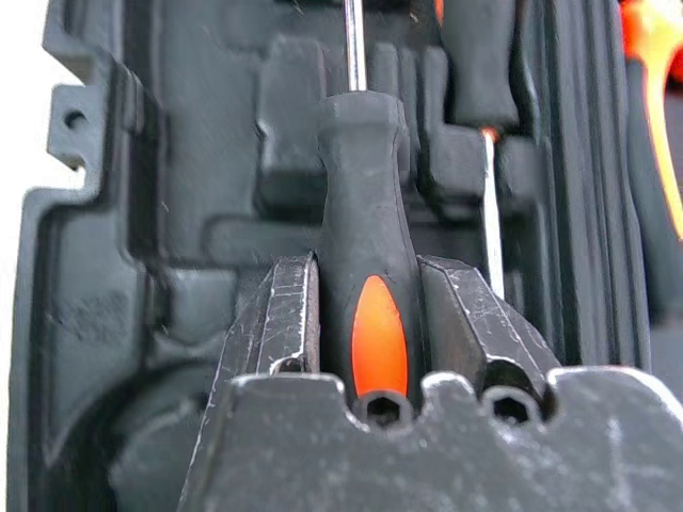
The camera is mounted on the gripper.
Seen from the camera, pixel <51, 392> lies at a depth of 10 centimeters.
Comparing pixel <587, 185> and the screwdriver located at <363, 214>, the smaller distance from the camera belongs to the screwdriver located at <363, 214>.
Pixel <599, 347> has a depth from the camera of 11 centimeters.
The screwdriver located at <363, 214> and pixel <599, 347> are 8 centimeters apart.
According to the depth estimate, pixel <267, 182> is 11 centimeters from the camera.
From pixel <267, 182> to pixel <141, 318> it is 5 centimeters.
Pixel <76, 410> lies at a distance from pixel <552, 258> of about 13 centimeters.
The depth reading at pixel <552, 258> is 12 centimeters.
